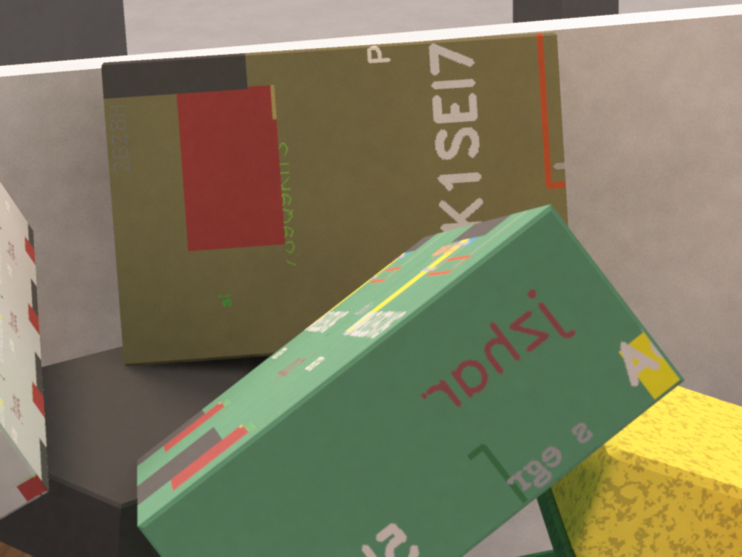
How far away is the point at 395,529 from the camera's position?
0.404 m

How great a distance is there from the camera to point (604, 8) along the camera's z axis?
372.2 centimetres

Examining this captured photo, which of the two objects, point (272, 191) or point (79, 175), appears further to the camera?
point (79, 175)

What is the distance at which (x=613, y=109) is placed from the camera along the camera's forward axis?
2.445ft

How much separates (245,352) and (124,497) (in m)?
0.102

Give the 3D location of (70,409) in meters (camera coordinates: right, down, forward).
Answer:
(-0.079, 0.034, 0.611)

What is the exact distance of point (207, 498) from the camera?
15.77 inches

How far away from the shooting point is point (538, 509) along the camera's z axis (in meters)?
0.792

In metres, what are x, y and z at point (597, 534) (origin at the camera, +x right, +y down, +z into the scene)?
(0.050, 0.057, 0.520)

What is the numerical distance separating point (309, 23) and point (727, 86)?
10.291 ft

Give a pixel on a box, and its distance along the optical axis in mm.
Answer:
(413, 406), 404 mm

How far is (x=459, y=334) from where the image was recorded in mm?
405

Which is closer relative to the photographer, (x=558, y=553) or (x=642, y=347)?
(x=642, y=347)

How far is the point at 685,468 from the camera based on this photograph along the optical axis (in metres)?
0.521

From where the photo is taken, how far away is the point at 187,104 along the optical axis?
2.109ft

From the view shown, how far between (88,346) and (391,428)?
35.8cm

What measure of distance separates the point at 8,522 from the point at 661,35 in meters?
0.278

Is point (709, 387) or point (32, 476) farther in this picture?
point (709, 387)
